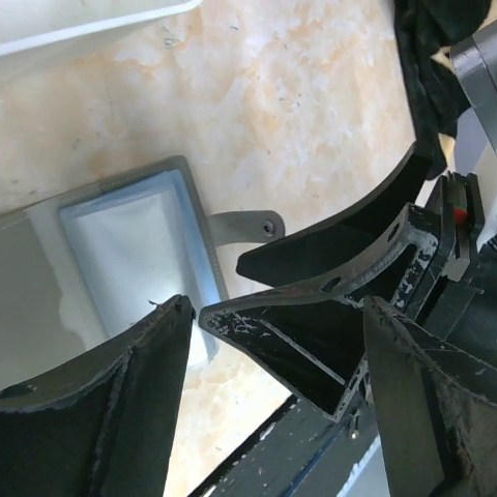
| left/right shift for the grey card holder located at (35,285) | 4 inches to the left |
| depth reading for the grey card holder | 8 inches |
